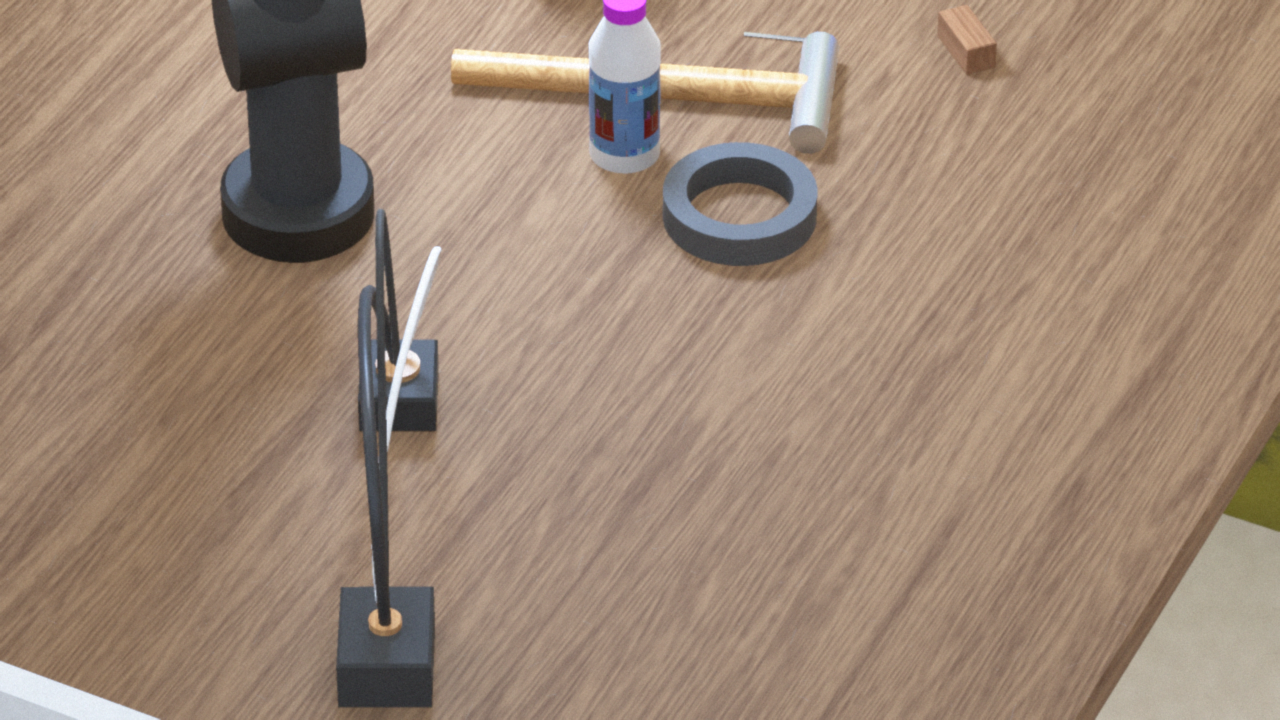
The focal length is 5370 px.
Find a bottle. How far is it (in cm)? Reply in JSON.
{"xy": [624, 89], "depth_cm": 379.1}
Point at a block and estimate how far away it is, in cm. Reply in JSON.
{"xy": [967, 39], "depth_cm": 392.1}
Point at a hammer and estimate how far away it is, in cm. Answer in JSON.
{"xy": [683, 83], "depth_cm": 388.7}
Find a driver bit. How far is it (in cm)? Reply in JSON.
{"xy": [774, 37], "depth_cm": 395.9}
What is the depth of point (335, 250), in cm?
376.2
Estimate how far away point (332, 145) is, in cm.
374.0
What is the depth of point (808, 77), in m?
3.88
